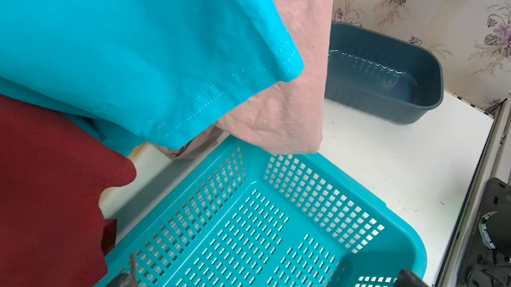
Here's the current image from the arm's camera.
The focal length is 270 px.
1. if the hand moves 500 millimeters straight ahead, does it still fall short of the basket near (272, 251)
no
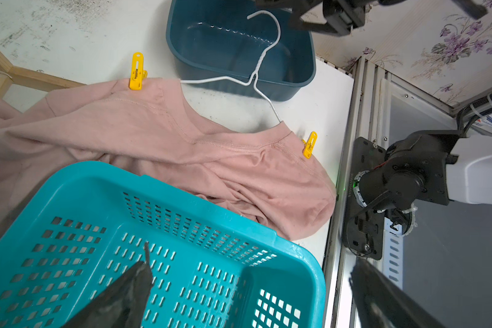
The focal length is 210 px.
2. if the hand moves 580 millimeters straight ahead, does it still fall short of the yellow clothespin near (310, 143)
no
